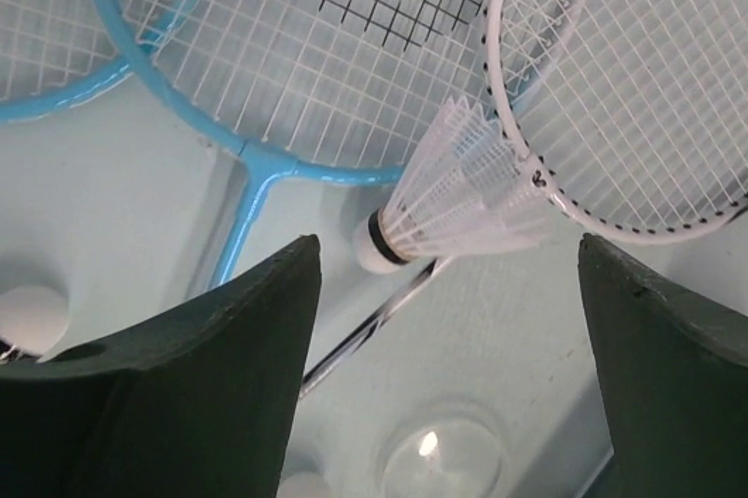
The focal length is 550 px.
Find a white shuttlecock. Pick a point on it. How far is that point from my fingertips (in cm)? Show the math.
Where the fingertips would meet: pixel (449, 248), depth ≈ 14.9 cm
White shuttlecock: pixel (466, 199), depth ≈ 19.2 cm
Forward = object depth − fingertip depth = 19.2 − 14.9 = 4.3 cm
Right of the fingertips ≈ 0.5 cm
Down from the fingertips ≈ -1.2 cm
Distance = √(forward² + right² + down²) = √(4.3² + 0.5² + (-1.2)²) = 4.5 cm
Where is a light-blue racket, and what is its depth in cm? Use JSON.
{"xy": [330, 31], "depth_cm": 22.2}
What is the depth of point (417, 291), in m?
0.236
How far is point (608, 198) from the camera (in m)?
0.268
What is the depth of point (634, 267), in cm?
11.6
